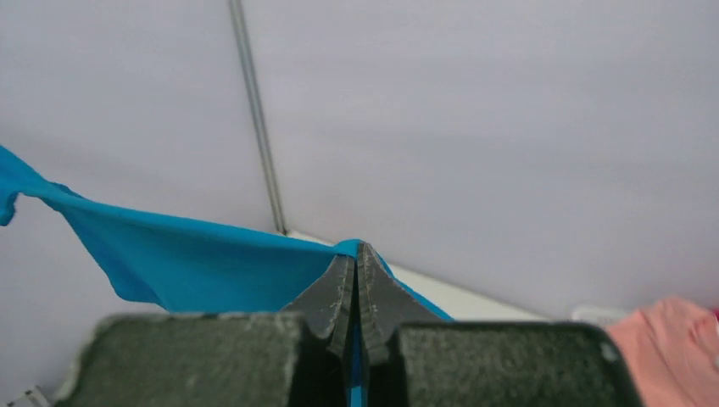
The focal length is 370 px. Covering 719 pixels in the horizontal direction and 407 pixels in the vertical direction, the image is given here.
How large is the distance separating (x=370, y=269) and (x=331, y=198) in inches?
38.10

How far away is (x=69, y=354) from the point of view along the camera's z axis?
0.817m

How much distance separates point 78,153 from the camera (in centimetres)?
77.8

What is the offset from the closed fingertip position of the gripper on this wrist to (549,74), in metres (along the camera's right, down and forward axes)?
(0.345, -0.245, 0.492)

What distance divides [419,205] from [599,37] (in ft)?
1.611

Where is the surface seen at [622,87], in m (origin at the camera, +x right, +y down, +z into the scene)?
(0.440, -0.189, 0.593)

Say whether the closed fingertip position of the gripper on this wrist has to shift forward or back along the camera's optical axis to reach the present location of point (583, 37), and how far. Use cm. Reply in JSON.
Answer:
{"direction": "forward", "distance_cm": 44.5}

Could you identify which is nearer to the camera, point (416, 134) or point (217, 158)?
point (416, 134)

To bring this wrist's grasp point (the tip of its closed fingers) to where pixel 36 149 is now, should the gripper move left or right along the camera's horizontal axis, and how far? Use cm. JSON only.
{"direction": "left", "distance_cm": 63.2}

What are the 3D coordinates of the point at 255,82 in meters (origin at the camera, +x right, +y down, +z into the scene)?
(-0.292, -0.348, 1.059)

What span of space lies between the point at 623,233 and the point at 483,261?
0.961 feet

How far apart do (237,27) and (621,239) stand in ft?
3.411

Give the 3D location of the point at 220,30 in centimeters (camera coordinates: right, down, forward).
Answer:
(-36.5, -46.2, 97.7)

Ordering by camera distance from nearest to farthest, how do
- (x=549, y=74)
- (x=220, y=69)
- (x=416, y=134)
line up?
(x=549, y=74) < (x=416, y=134) < (x=220, y=69)

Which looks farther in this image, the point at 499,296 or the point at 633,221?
the point at 499,296

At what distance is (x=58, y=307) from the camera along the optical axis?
2.548 feet

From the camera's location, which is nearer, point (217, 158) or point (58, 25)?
point (58, 25)

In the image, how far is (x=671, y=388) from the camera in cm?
57.2

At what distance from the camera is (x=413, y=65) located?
2.528ft

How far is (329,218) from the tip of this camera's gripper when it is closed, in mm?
969

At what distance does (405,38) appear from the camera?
75.6cm

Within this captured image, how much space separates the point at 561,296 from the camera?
80.7 cm

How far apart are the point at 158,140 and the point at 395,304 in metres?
0.987

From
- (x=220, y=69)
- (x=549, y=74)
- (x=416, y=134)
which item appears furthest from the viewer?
(x=220, y=69)

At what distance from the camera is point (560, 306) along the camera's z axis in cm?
81.9

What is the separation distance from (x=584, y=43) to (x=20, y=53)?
998 millimetres

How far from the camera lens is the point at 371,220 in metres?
1.025
